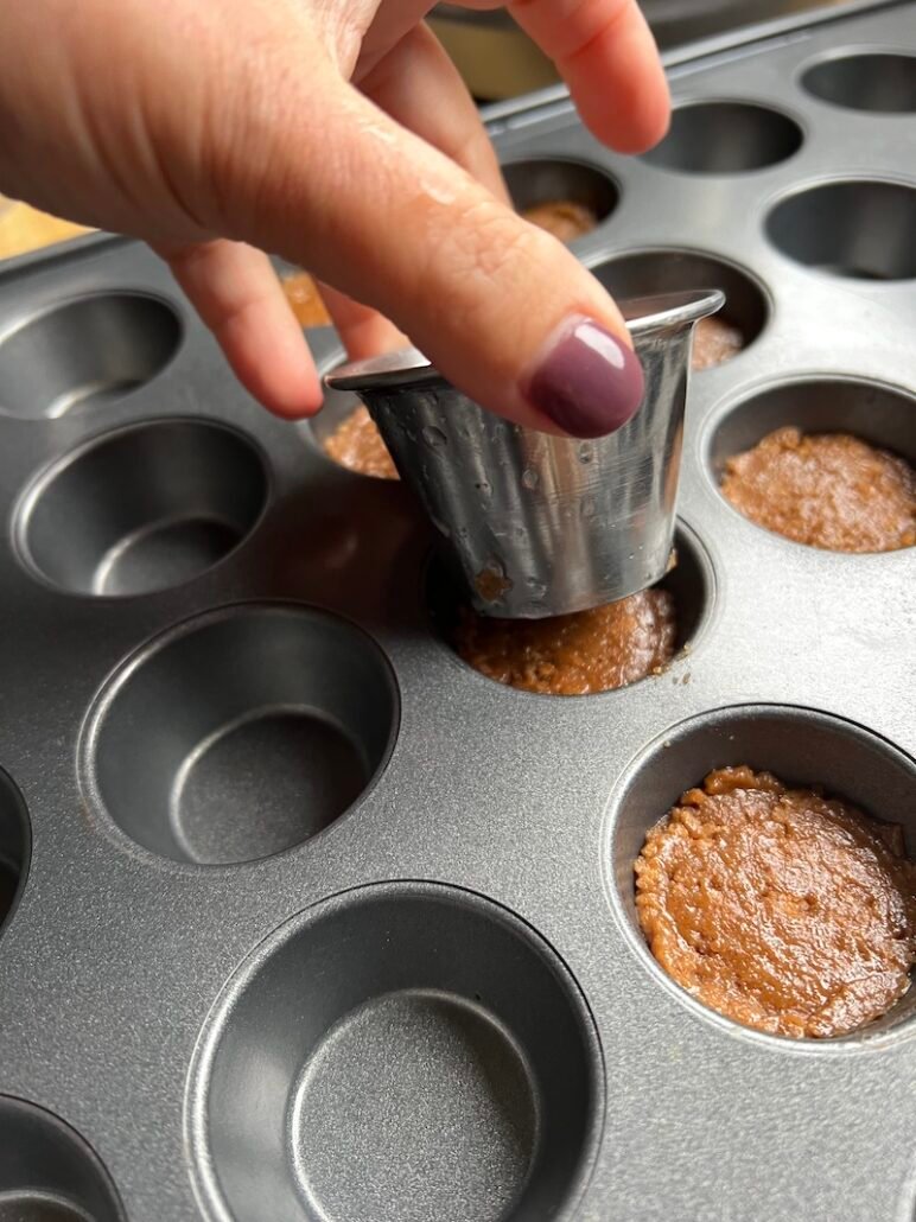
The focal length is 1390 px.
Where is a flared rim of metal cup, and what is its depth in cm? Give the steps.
Location: (631, 311)
Endpoints: (328, 383), (723, 299)
Apparent size = sqrt((723 - 328)**2 + (383 - 299)**2) = 404 px
Real size ~ 6.1 cm
Distance = focal length * real size / apparent size = 1390 * 6.1 / 404 = 21.0 cm
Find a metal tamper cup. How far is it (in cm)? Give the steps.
Location: (545, 481)
Endpoints: (406, 481), (676, 465)
Apparent size = sqrt((676 - 406)**2 + (481 - 465)**2) = 270 px
Real size ~ 4.4 cm
Distance = focal length * real size / apparent size = 1390 * 4.4 / 270 = 22.7 cm
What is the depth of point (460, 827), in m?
0.227
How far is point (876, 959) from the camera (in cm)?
21.9
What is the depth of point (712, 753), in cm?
24.1
